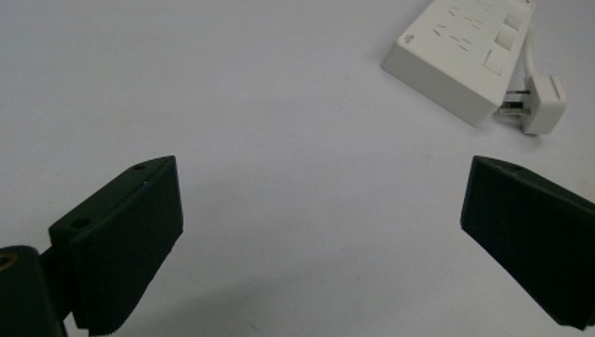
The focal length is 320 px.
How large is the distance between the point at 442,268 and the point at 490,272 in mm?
29

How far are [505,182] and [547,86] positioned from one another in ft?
0.644

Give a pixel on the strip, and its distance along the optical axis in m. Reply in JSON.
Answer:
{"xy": [461, 47], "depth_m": 0.241}

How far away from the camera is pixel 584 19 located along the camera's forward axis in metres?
0.406

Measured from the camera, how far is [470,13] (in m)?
0.278

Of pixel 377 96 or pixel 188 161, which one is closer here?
pixel 188 161

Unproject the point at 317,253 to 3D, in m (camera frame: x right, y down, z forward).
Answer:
(0.010, 0.041, 0.151)

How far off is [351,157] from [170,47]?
0.134 meters

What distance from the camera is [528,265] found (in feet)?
0.252

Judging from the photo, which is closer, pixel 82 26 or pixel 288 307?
pixel 288 307

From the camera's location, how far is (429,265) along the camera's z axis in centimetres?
16.2

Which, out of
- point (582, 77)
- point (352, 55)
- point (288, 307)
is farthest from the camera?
point (582, 77)

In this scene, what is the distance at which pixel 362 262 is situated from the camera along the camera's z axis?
0.154 m

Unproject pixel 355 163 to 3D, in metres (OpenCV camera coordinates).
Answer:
(0.034, -0.003, 0.186)

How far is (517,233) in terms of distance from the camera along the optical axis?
8.0cm

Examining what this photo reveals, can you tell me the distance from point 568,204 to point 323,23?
23.1 cm

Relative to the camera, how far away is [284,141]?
182 mm

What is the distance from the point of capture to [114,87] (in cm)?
17.4
